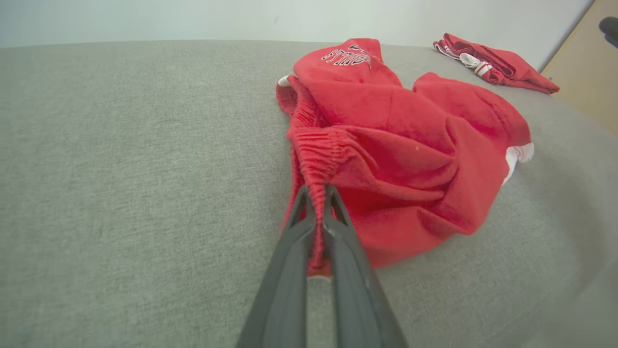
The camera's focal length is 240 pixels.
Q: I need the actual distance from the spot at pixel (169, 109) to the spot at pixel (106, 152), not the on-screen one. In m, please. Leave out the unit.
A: 0.061
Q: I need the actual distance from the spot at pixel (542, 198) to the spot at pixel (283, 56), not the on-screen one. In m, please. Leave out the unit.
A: 0.339
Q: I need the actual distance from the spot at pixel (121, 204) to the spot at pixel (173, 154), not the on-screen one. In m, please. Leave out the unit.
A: 0.049
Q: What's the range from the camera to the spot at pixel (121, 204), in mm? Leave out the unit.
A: 144
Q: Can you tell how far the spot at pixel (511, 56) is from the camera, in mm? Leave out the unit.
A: 413
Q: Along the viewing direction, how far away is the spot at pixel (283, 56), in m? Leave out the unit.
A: 0.317
